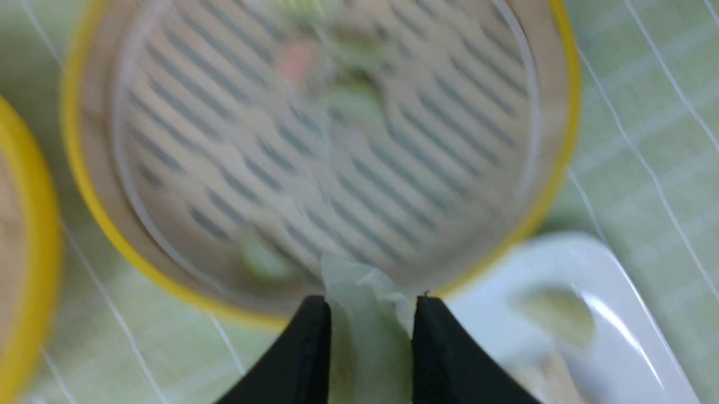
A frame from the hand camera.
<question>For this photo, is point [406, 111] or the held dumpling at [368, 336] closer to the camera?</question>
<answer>held dumpling at [368, 336]</answer>
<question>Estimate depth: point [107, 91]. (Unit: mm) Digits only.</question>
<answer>261</answer>
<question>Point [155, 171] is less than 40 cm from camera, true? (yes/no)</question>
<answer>Yes</answer>
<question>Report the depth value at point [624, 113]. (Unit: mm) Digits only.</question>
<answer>339</answer>
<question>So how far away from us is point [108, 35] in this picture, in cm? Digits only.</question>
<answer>25.6</answer>
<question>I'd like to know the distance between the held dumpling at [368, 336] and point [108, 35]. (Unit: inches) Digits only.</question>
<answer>8.7</answer>
